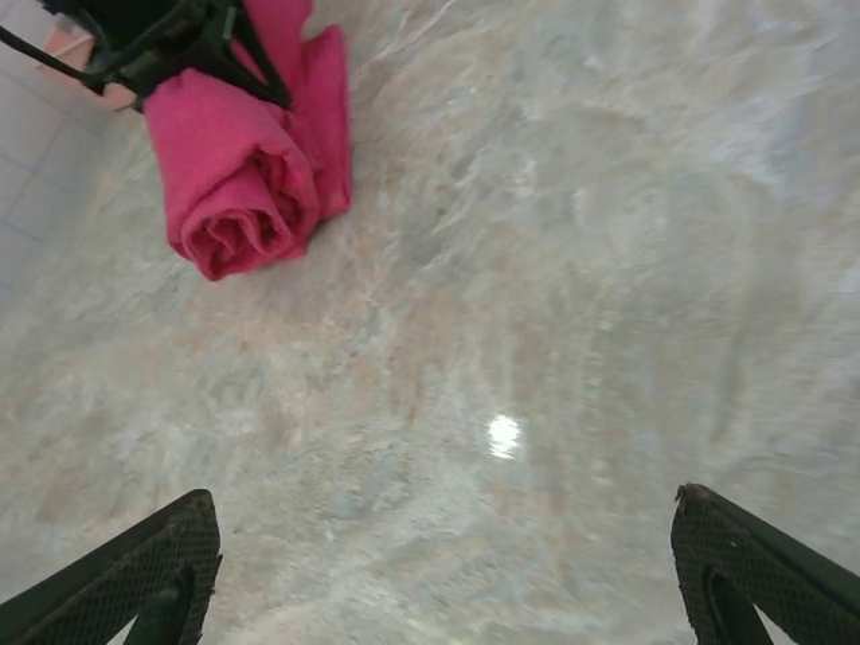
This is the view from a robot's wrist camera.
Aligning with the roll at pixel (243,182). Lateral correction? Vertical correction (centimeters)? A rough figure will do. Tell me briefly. 11 cm to the left and 2 cm up, then it's aligned.
